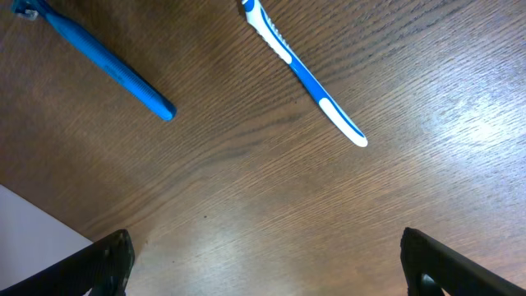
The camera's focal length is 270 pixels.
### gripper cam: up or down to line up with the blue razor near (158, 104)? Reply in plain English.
Direction: up.

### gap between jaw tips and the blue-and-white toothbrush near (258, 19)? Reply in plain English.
123 millimetres in a straight line.

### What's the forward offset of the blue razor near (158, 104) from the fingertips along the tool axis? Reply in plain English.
Around 111 millimetres forward.

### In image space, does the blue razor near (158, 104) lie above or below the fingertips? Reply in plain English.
The blue razor near (158, 104) appears above the fingertips in the picture.

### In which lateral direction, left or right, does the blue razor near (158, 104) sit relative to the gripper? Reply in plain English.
Left, I think.

